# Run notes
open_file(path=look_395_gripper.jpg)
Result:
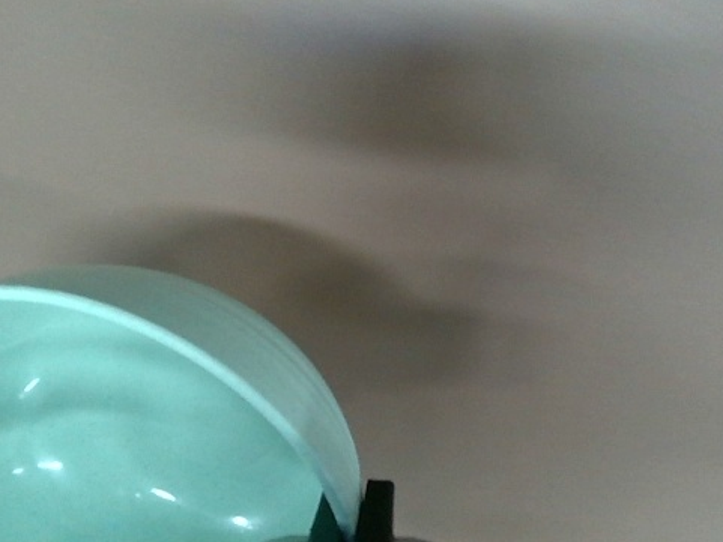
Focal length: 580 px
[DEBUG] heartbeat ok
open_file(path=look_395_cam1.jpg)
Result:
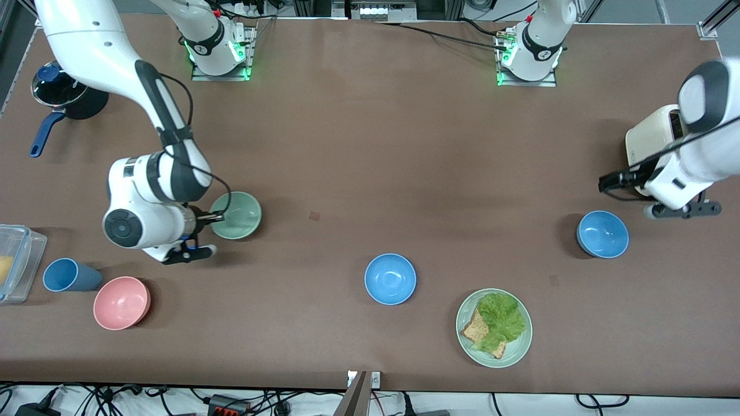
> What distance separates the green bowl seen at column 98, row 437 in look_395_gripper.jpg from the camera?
7.3 inches
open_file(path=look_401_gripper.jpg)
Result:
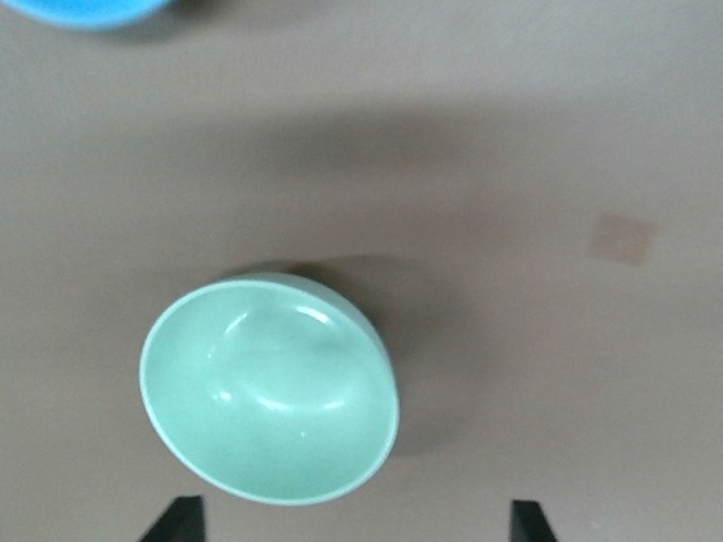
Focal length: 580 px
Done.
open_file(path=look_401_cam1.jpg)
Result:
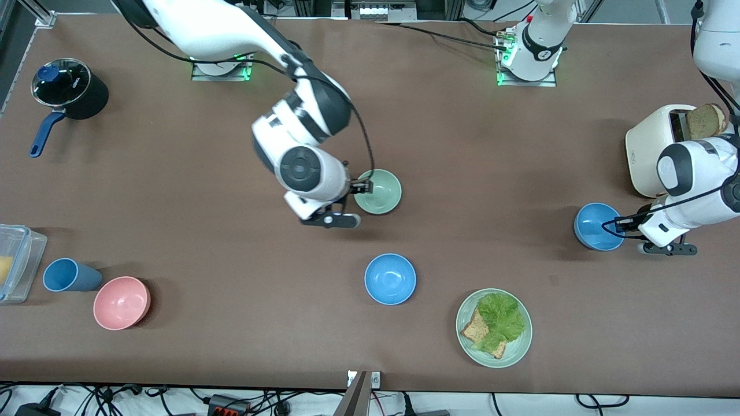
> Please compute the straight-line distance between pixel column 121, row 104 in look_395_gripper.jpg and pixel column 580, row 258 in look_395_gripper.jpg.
6.4 inches
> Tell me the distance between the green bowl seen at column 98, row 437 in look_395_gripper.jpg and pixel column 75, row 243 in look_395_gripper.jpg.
3.0 inches
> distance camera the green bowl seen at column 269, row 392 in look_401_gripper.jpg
13.4 inches
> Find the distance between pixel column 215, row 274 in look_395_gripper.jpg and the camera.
8.6 inches
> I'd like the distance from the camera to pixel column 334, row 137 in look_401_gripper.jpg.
11.8 inches
